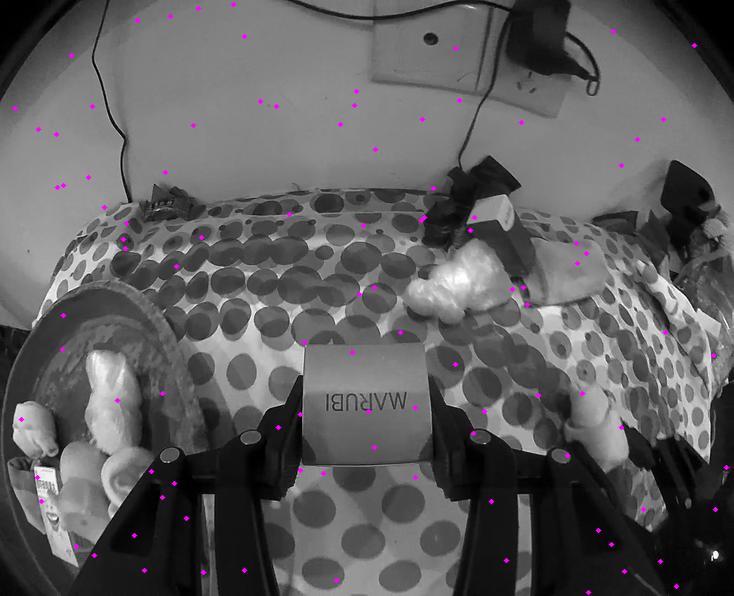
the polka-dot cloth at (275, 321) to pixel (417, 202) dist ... 17 cm.
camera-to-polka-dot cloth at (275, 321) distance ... 19 cm.
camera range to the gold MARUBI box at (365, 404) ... 9 cm.
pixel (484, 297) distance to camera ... 18 cm.
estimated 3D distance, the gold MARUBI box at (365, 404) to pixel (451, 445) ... 3 cm.
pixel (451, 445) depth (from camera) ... 7 cm.
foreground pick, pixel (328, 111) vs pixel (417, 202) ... Pixel (328, 111).
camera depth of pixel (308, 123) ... 20 cm.
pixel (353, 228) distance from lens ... 24 cm.
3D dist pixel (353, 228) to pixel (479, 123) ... 15 cm.
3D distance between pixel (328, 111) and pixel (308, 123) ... 2 cm.
